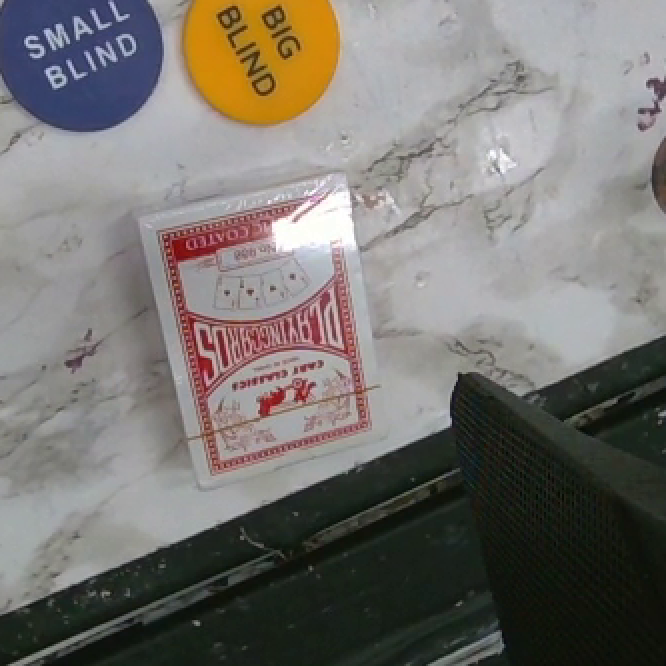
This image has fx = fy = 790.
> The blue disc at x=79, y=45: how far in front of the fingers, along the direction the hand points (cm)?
About 11.8cm, forward only.
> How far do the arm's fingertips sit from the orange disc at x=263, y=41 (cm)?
Estimated at 13.0cm.
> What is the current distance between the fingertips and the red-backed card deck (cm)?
Looks like 9.3cm.
